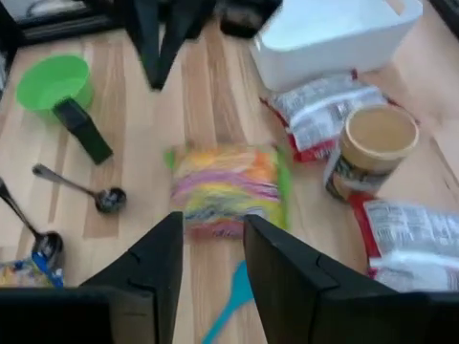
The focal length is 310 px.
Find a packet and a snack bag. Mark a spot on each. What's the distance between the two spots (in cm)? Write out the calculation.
Packet: pixel (312, 109), depth ≈ 37.0 cm
Snack bag: pixel (230, 180), depth ≈ 34.2 cm
Offset across the image ≈ 13.2 cm
Depth offset = 37.0 − 34.2 = 2.8 cm
Straight-line distance = √(offset across the image² + depth offset²) = √(13.2² + 2.8²) = 13.5 cm
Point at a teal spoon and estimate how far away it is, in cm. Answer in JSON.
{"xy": [241, 295], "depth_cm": 32.1}
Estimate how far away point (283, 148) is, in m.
0.404
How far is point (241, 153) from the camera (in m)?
0.363
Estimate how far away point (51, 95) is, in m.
0.518
